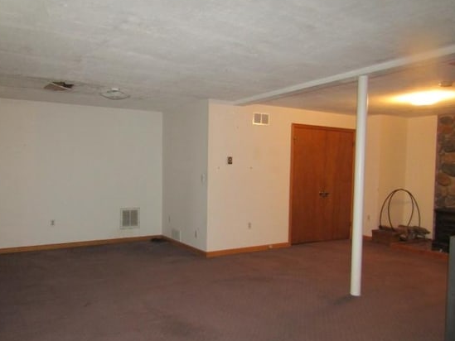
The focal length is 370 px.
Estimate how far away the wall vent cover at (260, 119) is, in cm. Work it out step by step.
Edges: (252, 119), (269, 119)
Actual span ≈ 28.8 cm
Span in pixels = 269 - 252 = 17 px
Depth = focal length × actual span / span in pixels = 370 × 28.8 / 17 = 626.8 cm
